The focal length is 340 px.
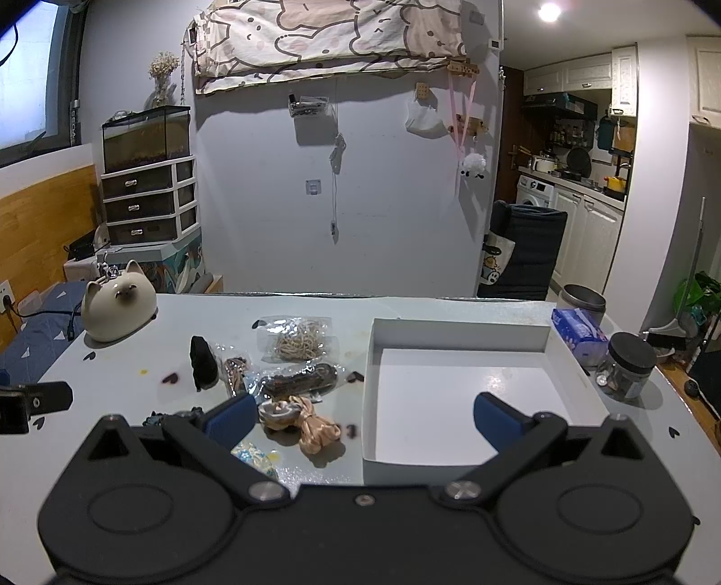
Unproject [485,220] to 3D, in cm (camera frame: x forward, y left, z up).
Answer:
(122.2, -45.9, 36.2)

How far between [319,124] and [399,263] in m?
0.613

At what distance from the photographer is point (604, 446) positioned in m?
0.064

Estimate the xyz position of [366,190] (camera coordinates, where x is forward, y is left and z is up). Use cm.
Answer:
(116.2, 0.6, 44.7)

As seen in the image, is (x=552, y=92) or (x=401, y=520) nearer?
(x=401, y=520)

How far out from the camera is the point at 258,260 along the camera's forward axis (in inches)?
50.86

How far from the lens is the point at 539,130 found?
271.6 centimetres

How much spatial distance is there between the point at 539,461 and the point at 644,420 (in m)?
0.524

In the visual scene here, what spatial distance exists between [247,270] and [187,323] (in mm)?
767

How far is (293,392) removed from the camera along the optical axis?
0.420m

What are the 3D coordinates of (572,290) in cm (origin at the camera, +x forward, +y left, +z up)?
(64.1, -45.4, 4.9)

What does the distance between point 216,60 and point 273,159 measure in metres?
0.459

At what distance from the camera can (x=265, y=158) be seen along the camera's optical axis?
3.580ft

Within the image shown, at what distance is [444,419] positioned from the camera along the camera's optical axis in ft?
1.352

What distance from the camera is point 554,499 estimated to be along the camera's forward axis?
0.047 m

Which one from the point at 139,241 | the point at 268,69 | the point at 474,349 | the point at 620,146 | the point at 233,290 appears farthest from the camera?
the point at 620,146

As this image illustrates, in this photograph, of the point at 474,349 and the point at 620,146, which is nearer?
the point at 474,349

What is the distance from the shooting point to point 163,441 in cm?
7.3

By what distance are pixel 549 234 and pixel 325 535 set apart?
153.3 cm

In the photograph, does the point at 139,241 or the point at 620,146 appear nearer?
the point at 139,241

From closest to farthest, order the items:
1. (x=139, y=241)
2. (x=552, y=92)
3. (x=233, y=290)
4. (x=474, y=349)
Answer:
(x=474, y=349)
(x=139, y=241)
(x=233, y=290)
(x=552, y=92)

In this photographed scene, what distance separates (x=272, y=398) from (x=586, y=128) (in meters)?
3.258

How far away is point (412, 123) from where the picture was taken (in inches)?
40.63
